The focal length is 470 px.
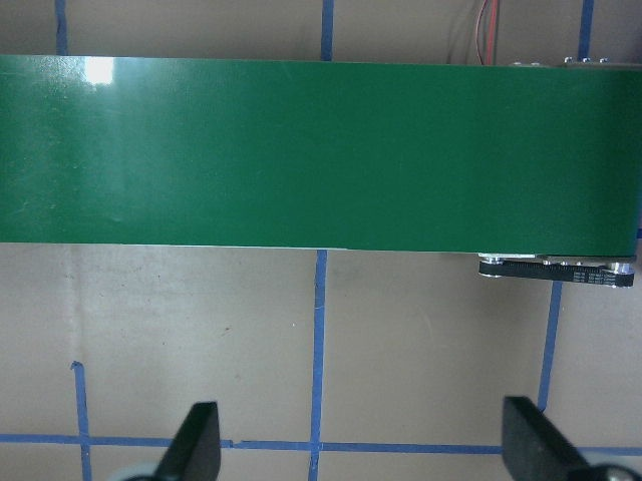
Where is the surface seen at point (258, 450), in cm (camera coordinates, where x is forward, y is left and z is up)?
(50.0, 7.0, -22.5)

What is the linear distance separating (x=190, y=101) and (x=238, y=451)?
362mm

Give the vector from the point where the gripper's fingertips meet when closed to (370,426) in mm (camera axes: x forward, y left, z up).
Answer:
(335, -39, -140)

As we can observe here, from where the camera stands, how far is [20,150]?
375 millimetres

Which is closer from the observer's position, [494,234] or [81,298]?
[494,234]

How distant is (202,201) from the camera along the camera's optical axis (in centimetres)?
38.2

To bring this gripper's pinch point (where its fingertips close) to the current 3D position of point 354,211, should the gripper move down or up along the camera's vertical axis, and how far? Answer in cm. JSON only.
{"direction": "up", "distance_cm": 8.1}

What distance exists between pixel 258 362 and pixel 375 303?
5.35 inches

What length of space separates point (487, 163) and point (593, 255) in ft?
0.395

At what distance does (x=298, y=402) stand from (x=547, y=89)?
0.374 meters

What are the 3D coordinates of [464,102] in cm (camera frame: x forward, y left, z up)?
(36.8, -11.2, 10.9)

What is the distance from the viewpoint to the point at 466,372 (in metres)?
0.485

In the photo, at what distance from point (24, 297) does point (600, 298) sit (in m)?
0.582

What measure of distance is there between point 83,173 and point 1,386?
0.898 feet

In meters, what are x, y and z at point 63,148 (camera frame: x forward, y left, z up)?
(0.376, 0.209, 0.074)

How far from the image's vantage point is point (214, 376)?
48.5 centimetres

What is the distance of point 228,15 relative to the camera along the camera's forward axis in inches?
16.67

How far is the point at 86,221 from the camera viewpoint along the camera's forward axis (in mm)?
384

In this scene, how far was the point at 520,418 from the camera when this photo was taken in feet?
0.430

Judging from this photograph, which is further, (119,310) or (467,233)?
(119,310)

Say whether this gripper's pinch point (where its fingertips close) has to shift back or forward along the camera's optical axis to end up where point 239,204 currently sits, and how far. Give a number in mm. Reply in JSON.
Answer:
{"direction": "forward", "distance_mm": 222}

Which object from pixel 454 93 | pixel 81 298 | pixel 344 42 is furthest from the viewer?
pixel 81 298

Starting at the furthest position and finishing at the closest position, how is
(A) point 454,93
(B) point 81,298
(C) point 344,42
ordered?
(B) point 81,298 > (C) point 344,42 > (A) point 454,93

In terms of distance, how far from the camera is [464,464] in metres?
0.504

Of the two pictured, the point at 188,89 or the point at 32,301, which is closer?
the point at 188,89

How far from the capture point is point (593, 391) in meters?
0.489

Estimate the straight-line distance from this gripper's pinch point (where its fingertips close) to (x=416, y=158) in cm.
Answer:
25.8
